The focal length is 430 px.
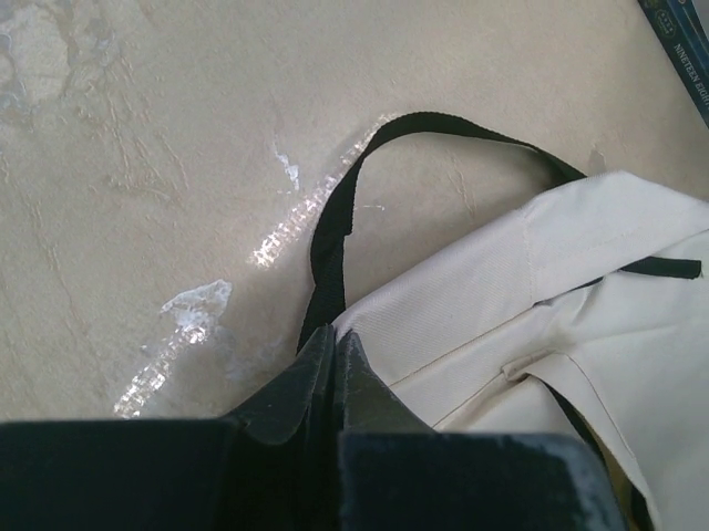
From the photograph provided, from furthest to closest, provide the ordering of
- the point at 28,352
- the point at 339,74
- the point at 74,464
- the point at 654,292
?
the point at 654,292
the point at 339,74
the point at 28,352
the point at 74,464

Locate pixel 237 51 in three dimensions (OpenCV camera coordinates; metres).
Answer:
(-0.063, -0.111, 0.219)

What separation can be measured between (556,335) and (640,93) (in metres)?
0.176

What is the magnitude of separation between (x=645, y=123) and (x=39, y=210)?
350 mm

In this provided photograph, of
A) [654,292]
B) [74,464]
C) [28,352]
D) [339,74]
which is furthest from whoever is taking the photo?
[654,292]

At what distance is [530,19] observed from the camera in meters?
0.262

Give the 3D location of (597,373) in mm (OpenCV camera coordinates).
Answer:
(128, 57, 233)

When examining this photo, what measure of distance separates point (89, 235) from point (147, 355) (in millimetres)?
62

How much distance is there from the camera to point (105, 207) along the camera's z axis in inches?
7.89

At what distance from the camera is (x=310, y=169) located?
0.738 ft

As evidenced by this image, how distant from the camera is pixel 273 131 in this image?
22.1 centimetres

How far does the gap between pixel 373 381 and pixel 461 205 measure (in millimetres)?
168

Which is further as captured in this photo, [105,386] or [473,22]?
[473,22]

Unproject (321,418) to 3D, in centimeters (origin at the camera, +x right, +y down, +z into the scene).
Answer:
(-0.7, 2.8, 8.0)

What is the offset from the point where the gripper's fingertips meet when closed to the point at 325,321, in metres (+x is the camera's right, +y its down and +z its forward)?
(-0.010, 0.001, 0.064)

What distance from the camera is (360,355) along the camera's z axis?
0.117 meters

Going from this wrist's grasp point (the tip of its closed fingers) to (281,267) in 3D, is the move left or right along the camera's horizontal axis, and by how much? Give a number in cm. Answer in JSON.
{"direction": "left", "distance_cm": 3.2}

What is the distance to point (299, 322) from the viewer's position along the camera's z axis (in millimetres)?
220

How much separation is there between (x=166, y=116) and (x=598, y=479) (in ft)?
0.748

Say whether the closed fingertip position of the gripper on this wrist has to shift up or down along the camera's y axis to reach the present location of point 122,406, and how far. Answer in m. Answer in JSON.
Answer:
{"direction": "down", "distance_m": 0.039}

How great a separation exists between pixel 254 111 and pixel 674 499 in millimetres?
309

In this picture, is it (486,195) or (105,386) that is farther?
(486,195)

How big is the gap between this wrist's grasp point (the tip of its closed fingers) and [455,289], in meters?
0.078

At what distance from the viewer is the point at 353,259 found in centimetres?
22.8

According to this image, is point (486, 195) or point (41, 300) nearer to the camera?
point (41, 300)

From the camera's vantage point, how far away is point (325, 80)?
229 millimetres

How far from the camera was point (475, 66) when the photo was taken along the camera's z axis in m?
0.251
